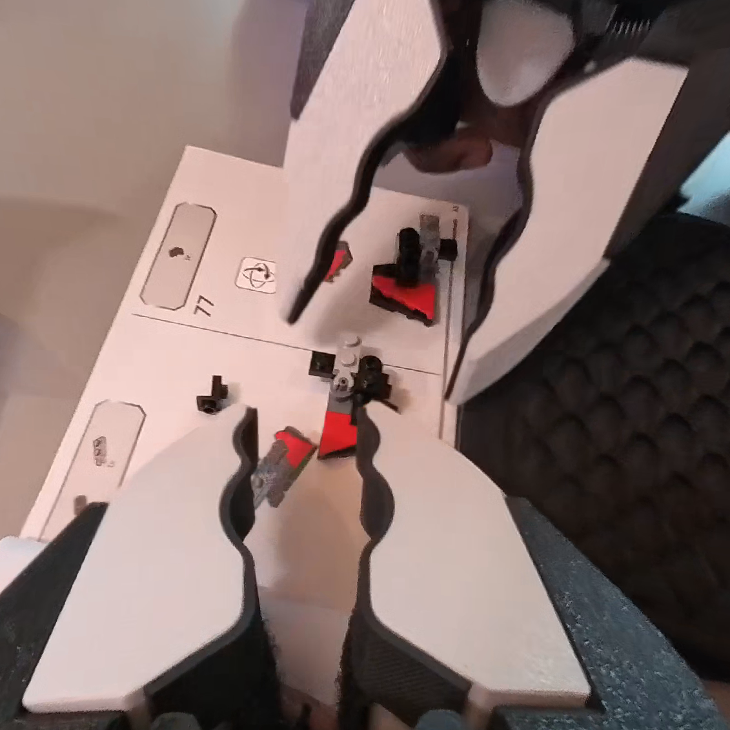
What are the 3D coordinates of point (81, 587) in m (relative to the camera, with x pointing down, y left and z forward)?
(0.033, 0.043, 0.069)

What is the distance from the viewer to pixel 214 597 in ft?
0.227

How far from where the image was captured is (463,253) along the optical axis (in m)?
0.232

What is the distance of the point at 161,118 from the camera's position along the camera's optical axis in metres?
0.248

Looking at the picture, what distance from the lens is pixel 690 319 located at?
20.9 cm

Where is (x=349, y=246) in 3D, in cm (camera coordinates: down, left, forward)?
(-4.6, 0.9, 22.3)

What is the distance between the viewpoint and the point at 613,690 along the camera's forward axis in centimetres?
6.1

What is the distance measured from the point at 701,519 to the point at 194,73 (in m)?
0.284

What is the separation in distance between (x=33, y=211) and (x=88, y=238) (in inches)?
1.04

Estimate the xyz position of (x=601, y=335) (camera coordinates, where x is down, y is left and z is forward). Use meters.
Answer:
(-0.008, -0.080, 0.197)

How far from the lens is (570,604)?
73 millimetres

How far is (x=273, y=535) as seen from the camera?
15.0cm

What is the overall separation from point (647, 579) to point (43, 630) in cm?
15.3

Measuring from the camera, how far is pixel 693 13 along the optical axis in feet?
0.437

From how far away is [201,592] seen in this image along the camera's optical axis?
0.229 feet

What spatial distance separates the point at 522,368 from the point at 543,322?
3.5 centimetres
